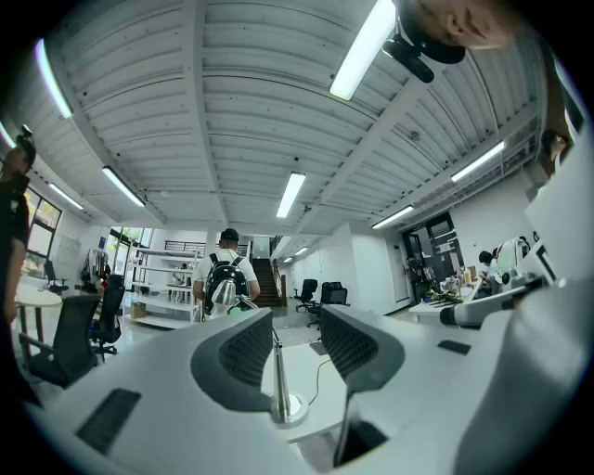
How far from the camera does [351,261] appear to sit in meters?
3.68

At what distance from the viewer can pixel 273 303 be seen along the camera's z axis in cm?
518.0

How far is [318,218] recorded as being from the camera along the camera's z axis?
12.711ft

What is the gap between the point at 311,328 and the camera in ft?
10.44

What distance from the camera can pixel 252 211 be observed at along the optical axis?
11.046 feet

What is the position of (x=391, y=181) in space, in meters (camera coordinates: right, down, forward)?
(1.951, -1.157, 2.440)

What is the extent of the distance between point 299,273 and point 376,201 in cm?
375.7

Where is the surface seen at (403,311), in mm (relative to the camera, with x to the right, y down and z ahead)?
(3186, 2208, 3278)

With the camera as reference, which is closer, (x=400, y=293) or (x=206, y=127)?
(x=206, y=127)

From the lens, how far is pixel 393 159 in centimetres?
190.8

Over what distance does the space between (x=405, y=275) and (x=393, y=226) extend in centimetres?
178.0

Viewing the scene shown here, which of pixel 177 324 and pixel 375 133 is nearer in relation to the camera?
pixel 375 133

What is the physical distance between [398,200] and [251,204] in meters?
3.72

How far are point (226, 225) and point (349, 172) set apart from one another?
3253 millimetres

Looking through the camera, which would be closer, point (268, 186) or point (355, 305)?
point (268, 186)

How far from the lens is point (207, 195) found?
2.42 m

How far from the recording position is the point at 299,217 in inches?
151.51
